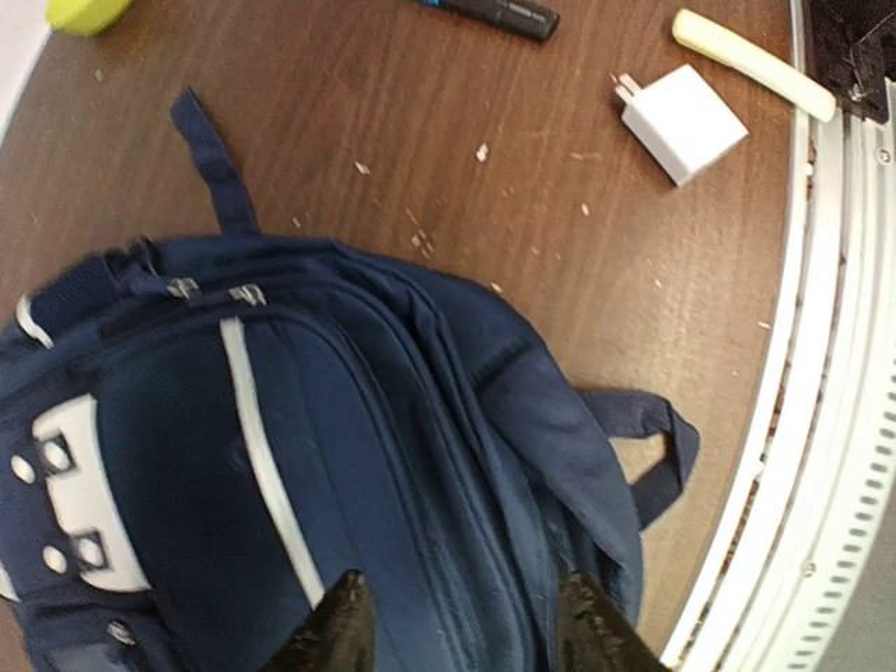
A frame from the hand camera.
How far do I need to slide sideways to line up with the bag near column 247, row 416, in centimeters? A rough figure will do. 9 left
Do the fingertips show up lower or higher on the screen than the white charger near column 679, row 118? lower
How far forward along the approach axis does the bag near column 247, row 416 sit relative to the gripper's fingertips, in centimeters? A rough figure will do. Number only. 9
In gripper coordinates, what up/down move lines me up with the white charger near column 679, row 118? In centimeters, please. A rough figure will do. 11 up
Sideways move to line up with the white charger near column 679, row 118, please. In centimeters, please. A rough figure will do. 11 right
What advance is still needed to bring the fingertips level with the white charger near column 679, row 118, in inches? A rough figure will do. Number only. 7
